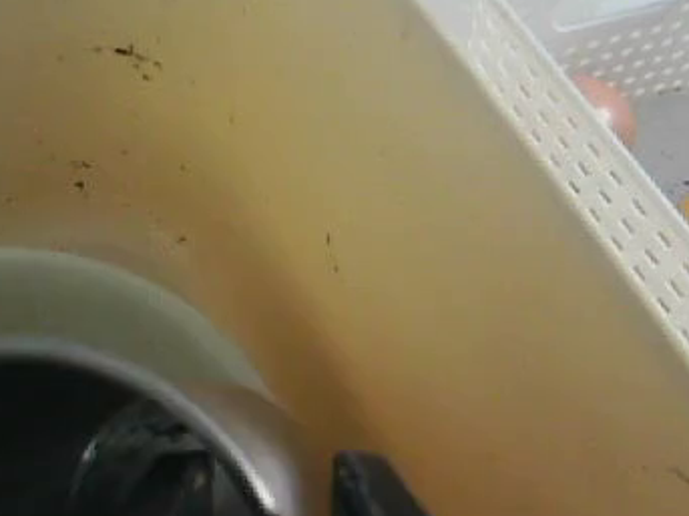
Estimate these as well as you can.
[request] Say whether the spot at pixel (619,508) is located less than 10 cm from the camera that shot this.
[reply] No.
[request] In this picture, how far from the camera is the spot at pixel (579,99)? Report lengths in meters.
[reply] Looks like 0.262 m.
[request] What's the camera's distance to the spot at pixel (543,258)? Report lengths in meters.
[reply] Maybe 0.166 m.
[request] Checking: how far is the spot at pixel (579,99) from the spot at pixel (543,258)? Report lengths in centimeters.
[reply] The distance is about 10.9 cm.
